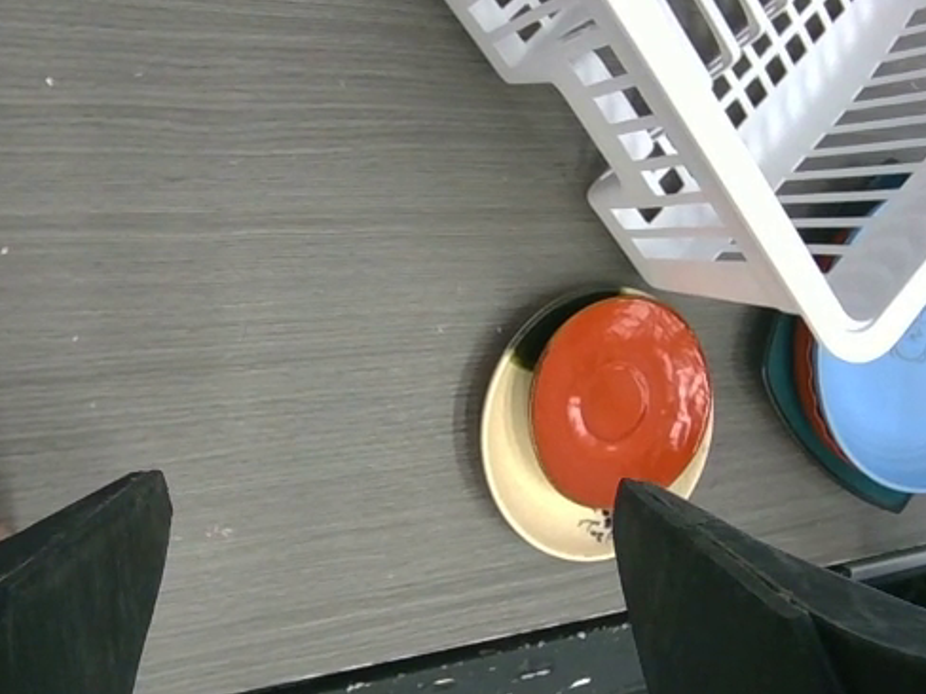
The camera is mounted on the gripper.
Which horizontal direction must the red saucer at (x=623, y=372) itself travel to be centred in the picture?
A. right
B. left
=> B
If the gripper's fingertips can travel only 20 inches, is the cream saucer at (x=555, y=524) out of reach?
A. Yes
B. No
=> B
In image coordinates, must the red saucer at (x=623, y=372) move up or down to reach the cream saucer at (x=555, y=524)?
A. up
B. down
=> B
